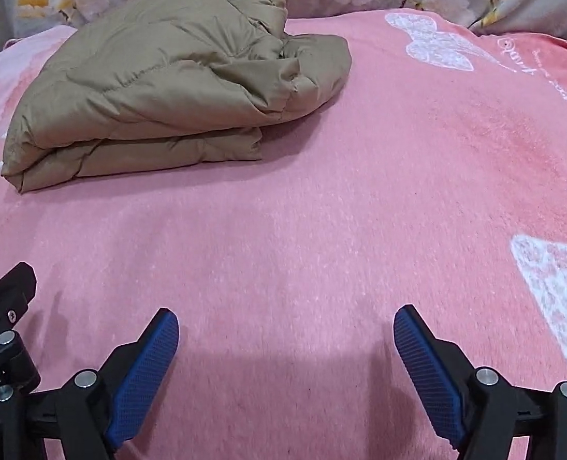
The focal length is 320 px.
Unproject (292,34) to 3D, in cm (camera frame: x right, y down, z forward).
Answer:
(1.3, -29.8, 42.4)

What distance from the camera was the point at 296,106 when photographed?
0.599 feet

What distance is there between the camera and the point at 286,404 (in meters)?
0.11

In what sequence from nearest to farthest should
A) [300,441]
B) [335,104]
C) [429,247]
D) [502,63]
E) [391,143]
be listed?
[300,441]
[429,247]
[391,143]
[335,104]
[502,63]

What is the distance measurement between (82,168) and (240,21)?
0.549ft

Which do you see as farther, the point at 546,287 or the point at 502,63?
the point at 502,63

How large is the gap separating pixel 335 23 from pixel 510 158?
0.41 meters

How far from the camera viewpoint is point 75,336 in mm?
128

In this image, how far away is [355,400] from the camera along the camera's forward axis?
0.351ft

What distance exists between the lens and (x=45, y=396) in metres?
0.06

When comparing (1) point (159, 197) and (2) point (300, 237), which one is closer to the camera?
(2) point (300, 237)

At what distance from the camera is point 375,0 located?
52.6 centimetres

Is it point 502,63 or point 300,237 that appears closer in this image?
point 300,237

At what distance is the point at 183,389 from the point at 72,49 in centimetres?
28.3

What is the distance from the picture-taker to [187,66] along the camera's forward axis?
6.56 inches

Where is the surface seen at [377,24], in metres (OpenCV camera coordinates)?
(0.174, -0.384, 0.492)

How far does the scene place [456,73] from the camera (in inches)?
13.68

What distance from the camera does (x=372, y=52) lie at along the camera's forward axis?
37.7 cm

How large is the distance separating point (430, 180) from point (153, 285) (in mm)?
176

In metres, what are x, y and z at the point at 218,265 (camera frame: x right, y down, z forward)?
(-0.032, 0.017, 0.155)

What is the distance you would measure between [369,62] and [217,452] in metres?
0.41

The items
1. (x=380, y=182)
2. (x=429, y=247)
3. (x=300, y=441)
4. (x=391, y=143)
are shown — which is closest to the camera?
(x=300, y=441)
